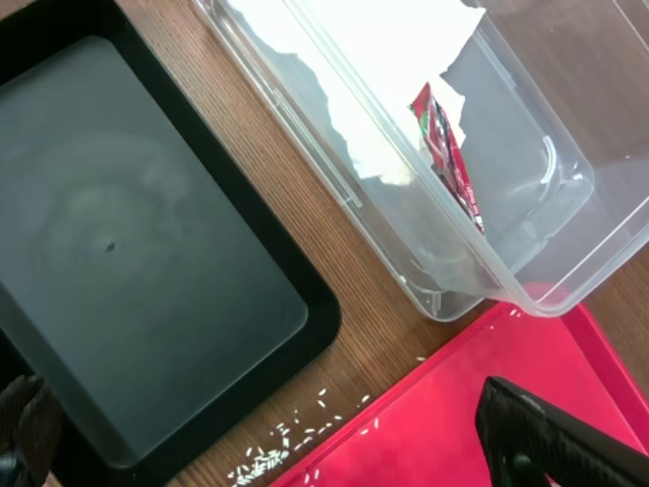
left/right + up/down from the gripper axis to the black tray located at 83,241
122 mm to the left; 53 mm down
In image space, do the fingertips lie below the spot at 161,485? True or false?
false
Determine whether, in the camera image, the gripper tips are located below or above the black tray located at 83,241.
below
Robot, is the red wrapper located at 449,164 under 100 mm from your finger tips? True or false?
false
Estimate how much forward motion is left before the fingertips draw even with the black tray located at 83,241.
approximately 188 mm
